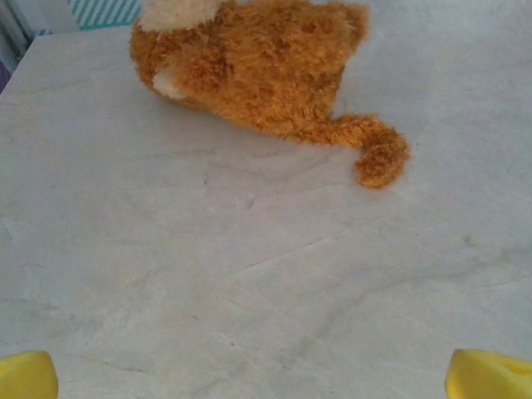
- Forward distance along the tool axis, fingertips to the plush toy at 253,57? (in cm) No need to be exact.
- 20 cm
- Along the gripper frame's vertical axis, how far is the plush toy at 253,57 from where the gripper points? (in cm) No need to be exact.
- 6 cm up
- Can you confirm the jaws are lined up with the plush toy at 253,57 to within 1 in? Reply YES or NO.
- NO
